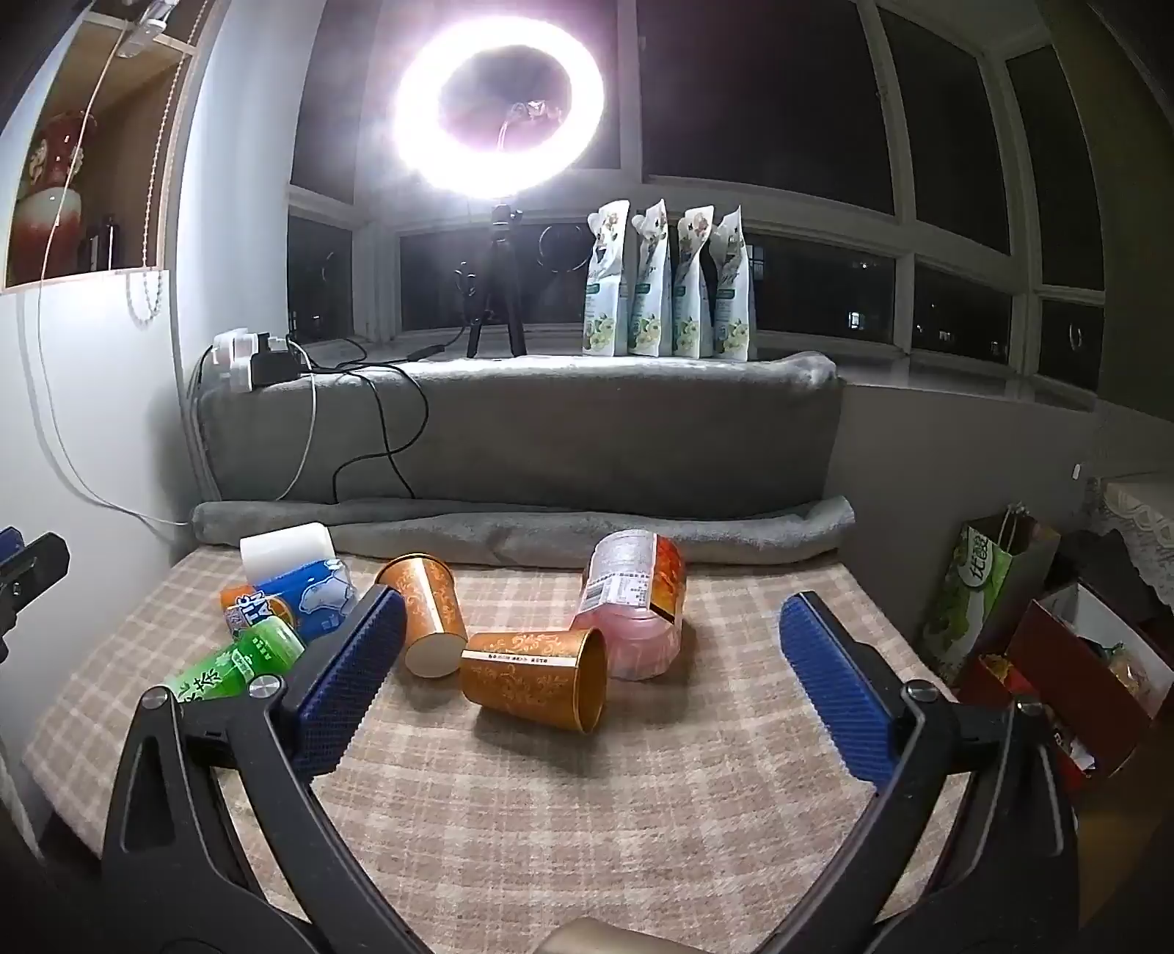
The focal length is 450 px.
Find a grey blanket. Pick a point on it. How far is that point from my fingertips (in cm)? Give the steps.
Where the fingertips would meet: at (593, 588), depth ≈ 12.9 cm
Grey blanket: at (491, 534), depth ≈ 45.3 cm
Ahead = object depth − fingertip depth = 45.3 − 12.9 = 32.4 cm
Right of the fingertips ≈ -10.2 cm
Down from the fingertips ≈ 3.6 cm
Total distance = √(ahead² + right² + down²) = √(32.4² + (-10.2)² + 3.6²) = 34.2 cm
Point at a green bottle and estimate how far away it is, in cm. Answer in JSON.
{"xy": [266, 647], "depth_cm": 23.4}
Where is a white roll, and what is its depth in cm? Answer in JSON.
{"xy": [266, 555], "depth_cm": 33.6}
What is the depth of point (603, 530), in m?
0.448
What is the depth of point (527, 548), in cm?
45.2
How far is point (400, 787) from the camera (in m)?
0.206
